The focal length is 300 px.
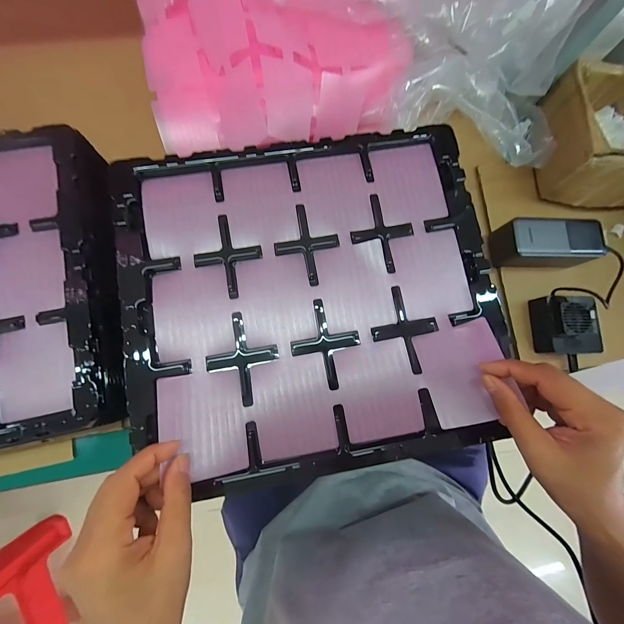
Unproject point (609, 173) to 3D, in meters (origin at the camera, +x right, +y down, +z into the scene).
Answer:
(0.398, -0.185, 0.402)

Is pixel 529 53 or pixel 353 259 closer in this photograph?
pixel 353 259

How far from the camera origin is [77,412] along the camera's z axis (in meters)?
0.282

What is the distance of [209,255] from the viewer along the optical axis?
304 millimetres

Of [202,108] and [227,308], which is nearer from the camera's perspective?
[227,308]

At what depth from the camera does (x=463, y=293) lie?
0.318m

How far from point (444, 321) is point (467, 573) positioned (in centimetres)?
20.9

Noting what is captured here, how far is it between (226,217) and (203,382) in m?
0.168

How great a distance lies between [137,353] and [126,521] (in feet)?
0.440

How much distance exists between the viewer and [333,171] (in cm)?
32.9

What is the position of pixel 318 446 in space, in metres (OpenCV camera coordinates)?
(0.006, 0.124, 0.276)

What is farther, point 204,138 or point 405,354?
point 204,138

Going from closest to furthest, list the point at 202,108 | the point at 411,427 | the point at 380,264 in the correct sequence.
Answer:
the point at 411,427 → the point at 380,264 → the point at 202,108

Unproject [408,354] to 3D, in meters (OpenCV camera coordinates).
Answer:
(0.094, 0.042, 0.294)

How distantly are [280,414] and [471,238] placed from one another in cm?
27.0

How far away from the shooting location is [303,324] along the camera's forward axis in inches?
11.71

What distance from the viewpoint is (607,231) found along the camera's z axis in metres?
0.489

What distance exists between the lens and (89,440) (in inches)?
14.87

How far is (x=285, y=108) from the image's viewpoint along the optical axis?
14.74 inches

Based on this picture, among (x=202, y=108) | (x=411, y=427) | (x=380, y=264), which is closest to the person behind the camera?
(x=411, y=427)

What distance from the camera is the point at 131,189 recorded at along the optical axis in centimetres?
30.4

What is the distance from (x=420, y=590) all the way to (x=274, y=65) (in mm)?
539

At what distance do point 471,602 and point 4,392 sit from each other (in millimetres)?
440
